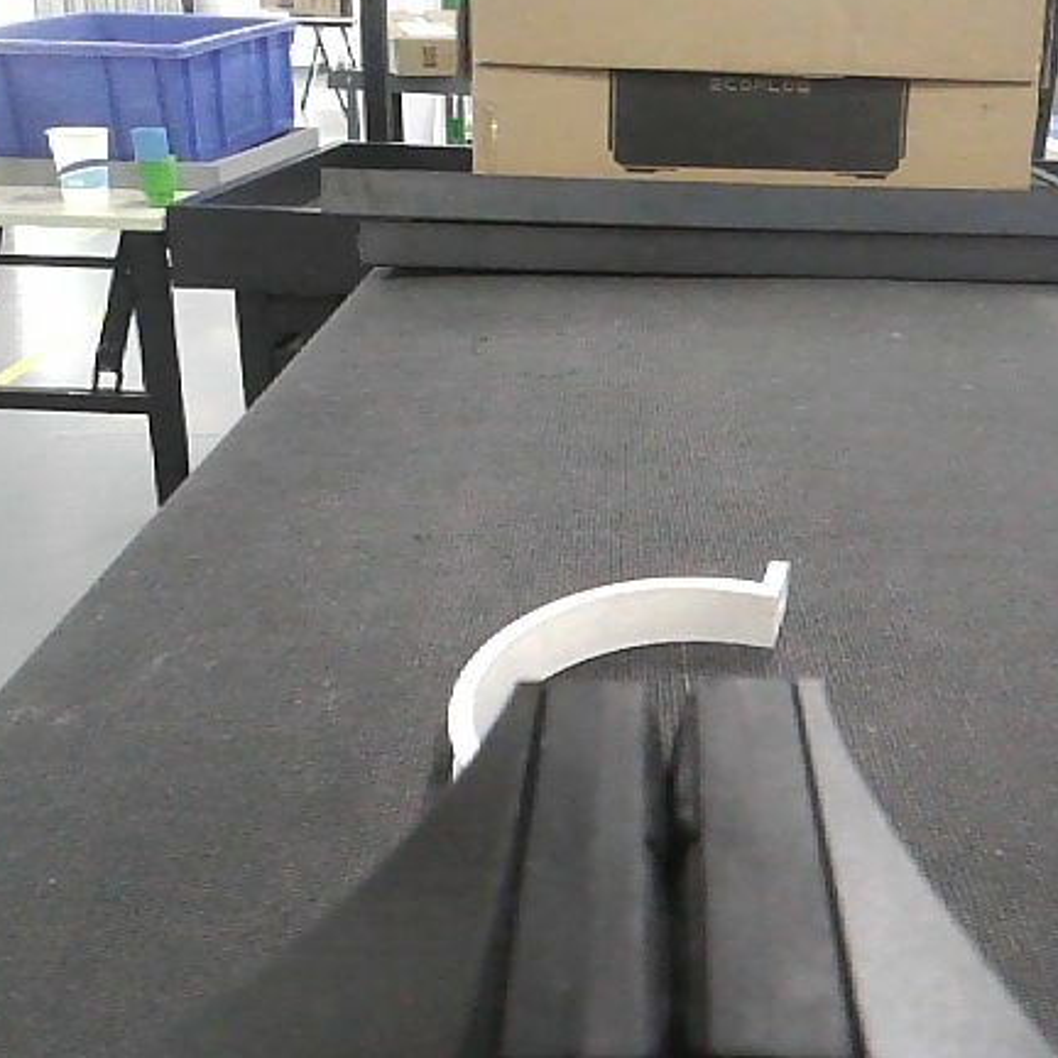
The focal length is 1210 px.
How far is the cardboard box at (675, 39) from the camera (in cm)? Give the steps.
True size ~ 47.0 cm
Opposite edges: (472, 33), (1042, 52)
Size in the image = sqrt((1042 - 472)**2 + (52 - 33)**2) = 570 px
Depth = focal length * true size / size in the image = 1210 * 47.0 / 570 = 99.8 cm
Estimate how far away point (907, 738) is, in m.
0.393
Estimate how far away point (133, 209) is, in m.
1.507
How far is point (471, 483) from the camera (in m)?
0.593
